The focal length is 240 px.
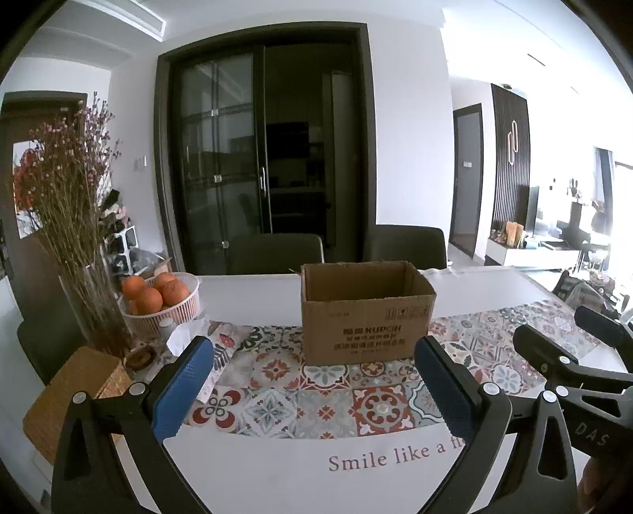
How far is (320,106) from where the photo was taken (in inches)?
57.67

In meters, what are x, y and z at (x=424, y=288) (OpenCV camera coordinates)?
(0.209, 0.036, 0.428)

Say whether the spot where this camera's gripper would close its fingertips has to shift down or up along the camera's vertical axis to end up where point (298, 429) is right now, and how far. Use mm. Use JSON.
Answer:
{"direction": "down", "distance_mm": 208}

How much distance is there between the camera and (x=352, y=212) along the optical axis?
5.828 ft

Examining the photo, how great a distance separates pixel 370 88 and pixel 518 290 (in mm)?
1402

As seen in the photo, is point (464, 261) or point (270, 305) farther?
point (464, 261)

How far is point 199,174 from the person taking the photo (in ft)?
5.074

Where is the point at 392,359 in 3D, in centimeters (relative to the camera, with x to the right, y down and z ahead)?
(15.3, 17.6, 43.4)

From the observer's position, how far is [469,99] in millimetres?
2134

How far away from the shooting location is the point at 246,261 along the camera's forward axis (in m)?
0.873

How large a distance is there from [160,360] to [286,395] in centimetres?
23.8

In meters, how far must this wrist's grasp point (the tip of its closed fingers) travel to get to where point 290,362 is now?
0.353

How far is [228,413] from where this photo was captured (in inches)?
12.99

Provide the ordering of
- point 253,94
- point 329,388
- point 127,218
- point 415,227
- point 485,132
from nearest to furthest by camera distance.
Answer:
point 329,388 → point 415,227 → point 253,94 → point 127,218 → point 485,132

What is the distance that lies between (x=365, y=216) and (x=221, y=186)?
1.041 meters

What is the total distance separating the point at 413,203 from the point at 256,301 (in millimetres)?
1315

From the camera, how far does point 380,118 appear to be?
1.293 m

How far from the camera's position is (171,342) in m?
0.343

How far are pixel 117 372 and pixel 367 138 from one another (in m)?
1.615

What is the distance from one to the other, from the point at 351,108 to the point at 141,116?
62.30 inches

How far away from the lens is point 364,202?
1.576 m

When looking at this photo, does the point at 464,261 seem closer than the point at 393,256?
No

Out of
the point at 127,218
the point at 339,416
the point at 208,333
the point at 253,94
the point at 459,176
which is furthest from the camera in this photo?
the point at 459,176

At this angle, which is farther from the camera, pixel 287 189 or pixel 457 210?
pixel 457 210

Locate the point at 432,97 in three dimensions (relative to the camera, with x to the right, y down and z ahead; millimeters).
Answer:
(810, -1169, 1209)

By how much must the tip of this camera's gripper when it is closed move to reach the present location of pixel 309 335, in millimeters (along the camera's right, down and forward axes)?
(-8, 79, 272)

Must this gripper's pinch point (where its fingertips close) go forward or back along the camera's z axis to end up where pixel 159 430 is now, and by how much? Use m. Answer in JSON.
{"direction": "back", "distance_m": 0.075}
